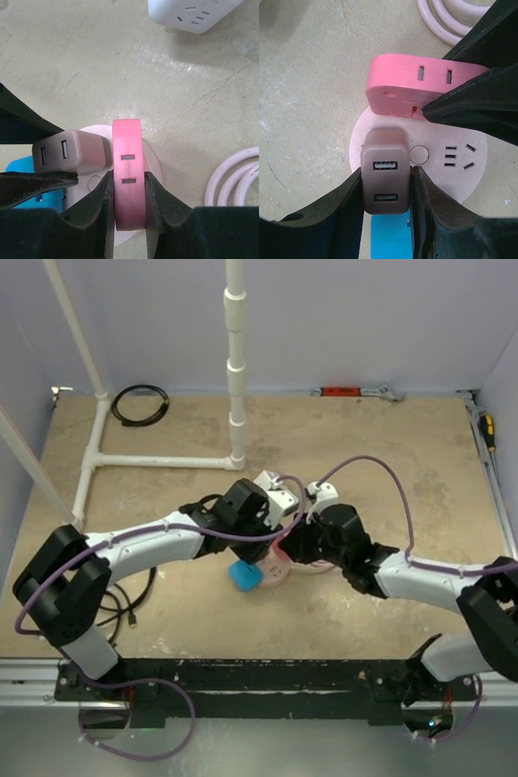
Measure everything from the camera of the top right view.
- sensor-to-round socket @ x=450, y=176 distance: 17.0 cm
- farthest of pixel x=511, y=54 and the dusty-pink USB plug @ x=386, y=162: the dusty-pink USB plug @ x=386, y=162
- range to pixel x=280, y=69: 18.2 cm
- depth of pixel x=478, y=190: 20.2 cm
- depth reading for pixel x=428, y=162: 16.7 cm
